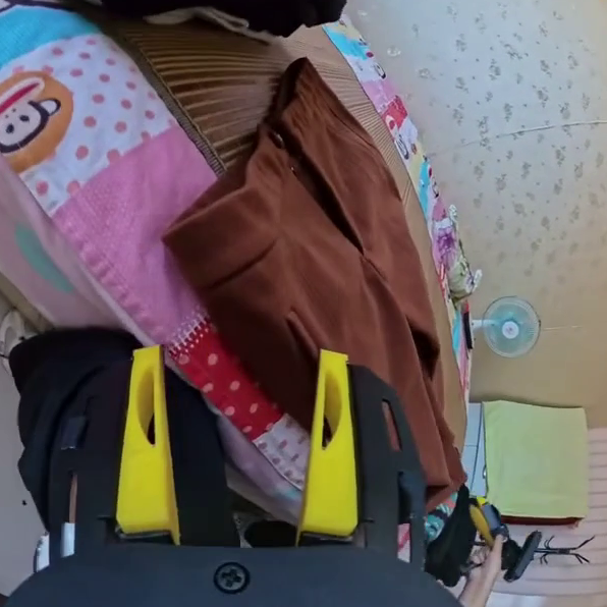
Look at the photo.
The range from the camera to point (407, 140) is 123.1cm.
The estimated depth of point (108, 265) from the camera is 14.9cm.
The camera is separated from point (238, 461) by 24.0cm.
